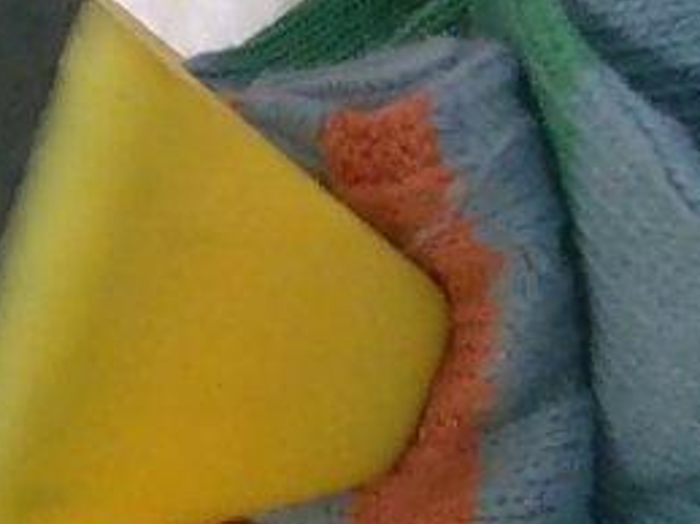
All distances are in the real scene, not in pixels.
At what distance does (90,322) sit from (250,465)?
0.058ft

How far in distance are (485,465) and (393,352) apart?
0.012 m

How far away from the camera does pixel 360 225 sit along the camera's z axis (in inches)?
2.78

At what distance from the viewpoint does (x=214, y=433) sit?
0.068 meters

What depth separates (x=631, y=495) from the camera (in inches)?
3.40

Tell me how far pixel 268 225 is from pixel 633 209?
0.080 feet

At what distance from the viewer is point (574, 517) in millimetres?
82

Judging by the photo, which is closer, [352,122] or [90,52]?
[90,52]

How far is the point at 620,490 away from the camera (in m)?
0.087

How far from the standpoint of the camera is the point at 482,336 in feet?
0.257

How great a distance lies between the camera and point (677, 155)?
0.226 feet

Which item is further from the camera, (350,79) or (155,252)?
(350,79)

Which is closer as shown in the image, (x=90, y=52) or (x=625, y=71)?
(x=90, y=52)

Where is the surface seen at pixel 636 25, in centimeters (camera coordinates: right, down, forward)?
(2.1, -1.7, 8.0)

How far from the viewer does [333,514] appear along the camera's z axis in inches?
3.32

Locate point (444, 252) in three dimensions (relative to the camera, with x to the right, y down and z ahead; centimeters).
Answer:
(0.7, -0.1, 7.7)

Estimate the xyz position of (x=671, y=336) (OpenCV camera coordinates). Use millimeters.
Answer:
(21, 5, 74)

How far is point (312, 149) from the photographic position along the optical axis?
8.0 centimetres
